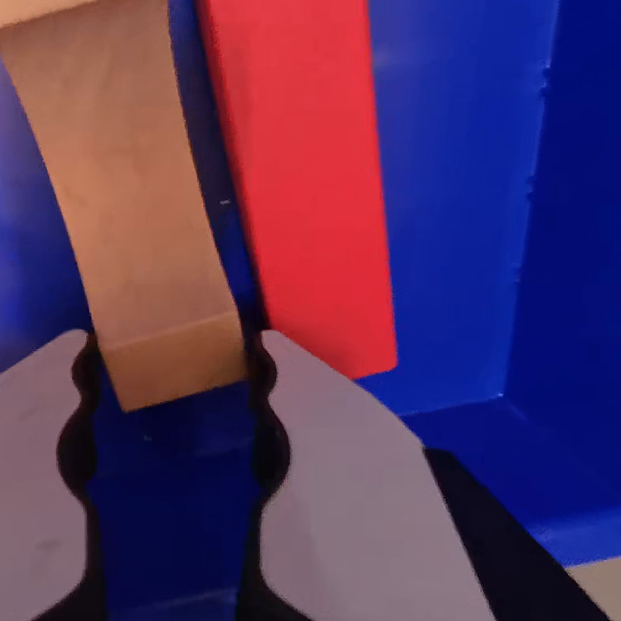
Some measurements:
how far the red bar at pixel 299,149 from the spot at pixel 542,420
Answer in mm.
103mm
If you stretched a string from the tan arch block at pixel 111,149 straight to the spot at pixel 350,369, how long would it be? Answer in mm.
76mm
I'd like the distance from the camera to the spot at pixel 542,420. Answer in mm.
180mm
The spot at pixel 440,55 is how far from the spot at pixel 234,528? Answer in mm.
118mm
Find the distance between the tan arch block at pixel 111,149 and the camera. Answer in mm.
112mm
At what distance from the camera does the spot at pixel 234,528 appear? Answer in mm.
148mm
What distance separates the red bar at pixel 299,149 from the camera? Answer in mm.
129mm
